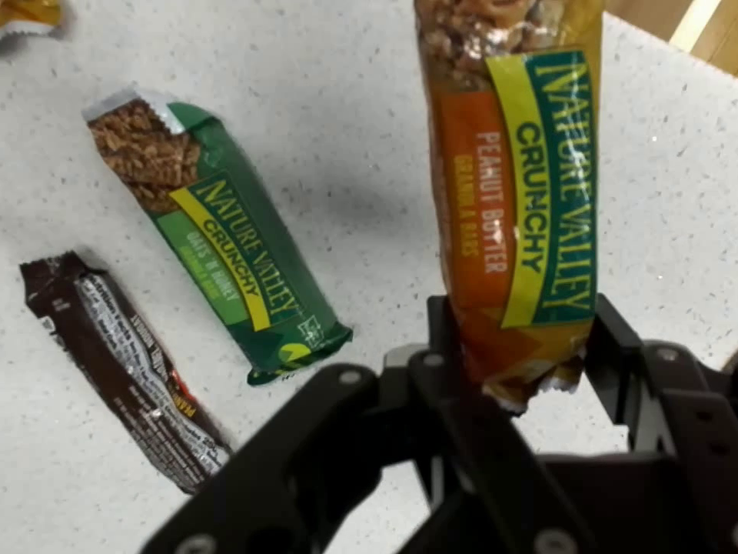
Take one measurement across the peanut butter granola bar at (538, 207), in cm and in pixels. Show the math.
Actual span: about 3.8 cm
Opposite edges: (436, 207), (596, 207)
Apparent span = 596 - 436 = 160 px
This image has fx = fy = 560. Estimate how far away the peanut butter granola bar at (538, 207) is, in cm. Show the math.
Distance = focal length * actual span / apparent span = 560 * 3.8 / 160 = 13.3 cm
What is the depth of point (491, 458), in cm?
8.6
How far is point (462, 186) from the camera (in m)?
0.13
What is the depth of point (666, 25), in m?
0.28
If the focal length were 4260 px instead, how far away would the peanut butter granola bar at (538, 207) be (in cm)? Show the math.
Distance = focal length * actual span / apparent span = 4260 * 3.8 / 160 = 101.2 cm
